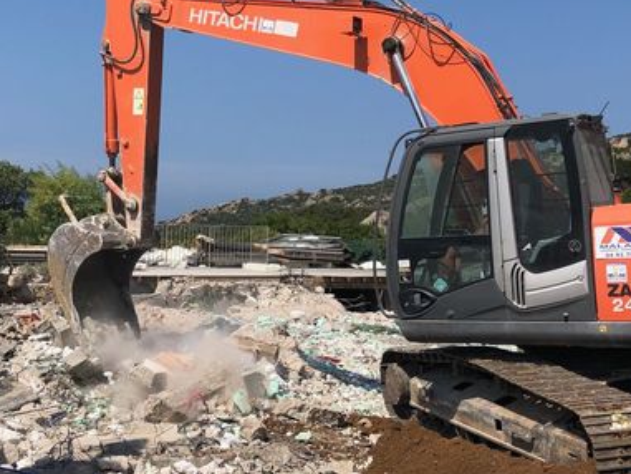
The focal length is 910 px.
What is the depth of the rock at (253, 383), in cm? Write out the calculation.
Endpoints: (254, 370), (254, 399)
Real size ~ 27.1 cm
Apparent size = 399 - 370 = 29 px
Depth = focal length * real size / apparent size = 910 * 27.1 / 29 = 850.4 cm
